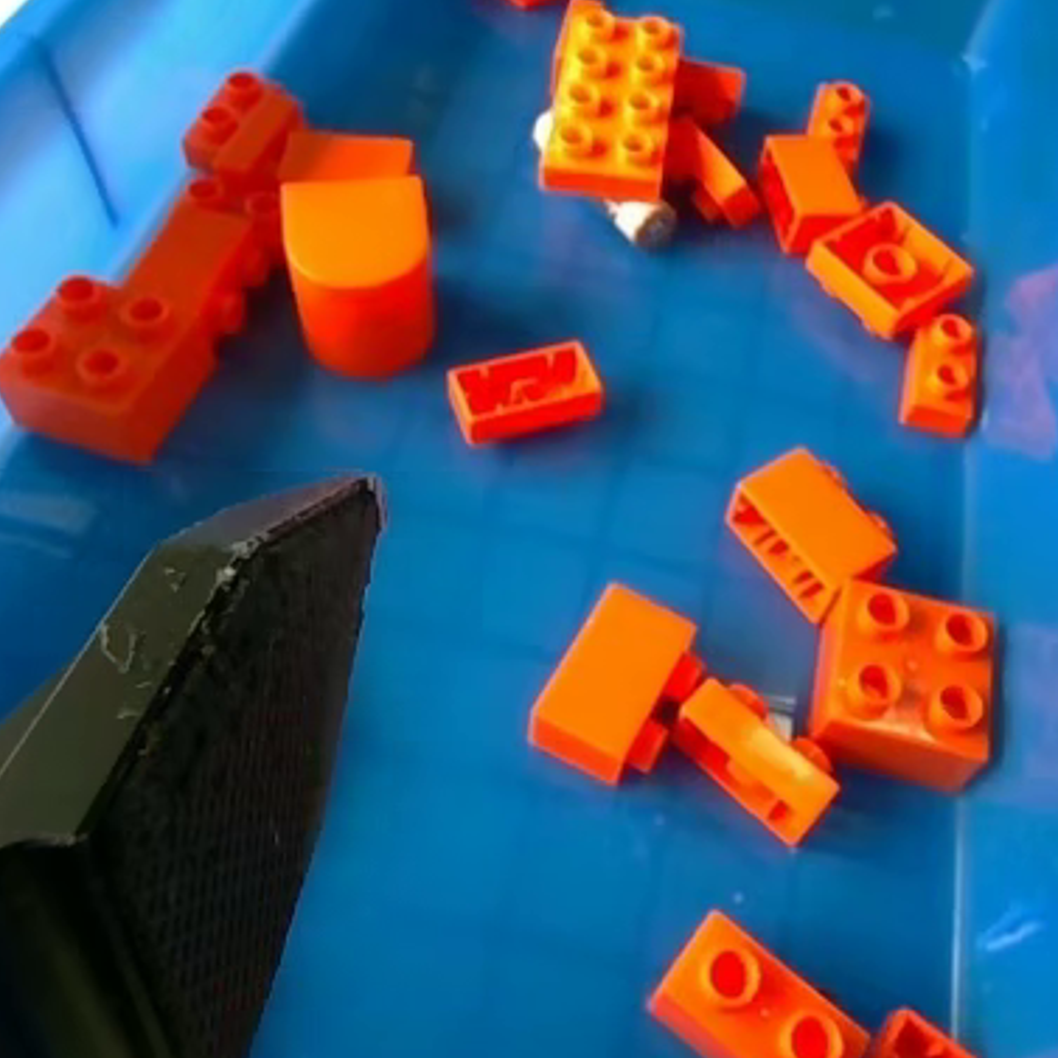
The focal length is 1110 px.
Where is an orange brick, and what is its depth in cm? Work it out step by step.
Location: (902, 691)
Edge pixels: (883, 774), (929, 597)
Size in pixels = sqrt((929 - 883)**2 + (774 - 597)**2) = 183 px
Physical size ~ 3.3 cm
Depth = focal length * physical size / size in pixels = 1110 * 3.3 / 183 = 20.0 cm
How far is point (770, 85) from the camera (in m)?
0.321
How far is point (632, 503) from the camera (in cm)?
22.9
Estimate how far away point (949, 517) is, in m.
0.238
